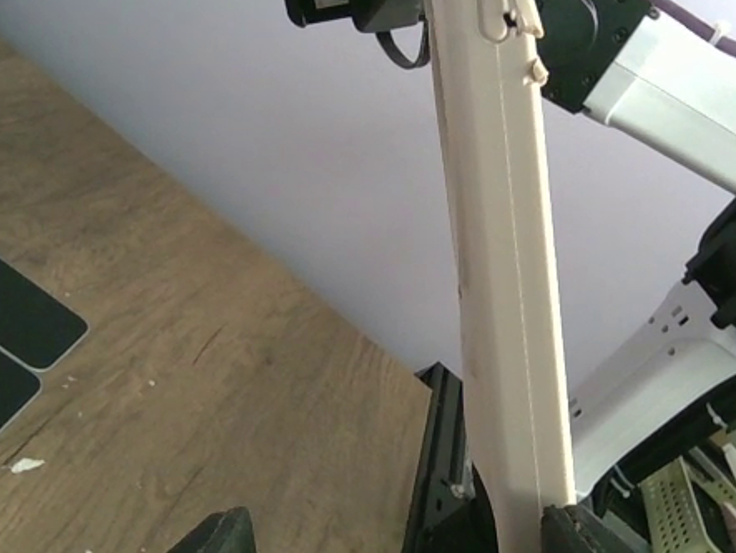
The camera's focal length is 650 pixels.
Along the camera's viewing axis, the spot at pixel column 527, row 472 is 9.5 cm out.
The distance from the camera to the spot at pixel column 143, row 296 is 59.4 cm.
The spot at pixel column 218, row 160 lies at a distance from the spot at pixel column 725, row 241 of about 58.7 cm.
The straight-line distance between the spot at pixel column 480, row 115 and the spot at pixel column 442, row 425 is 70.4 cm.
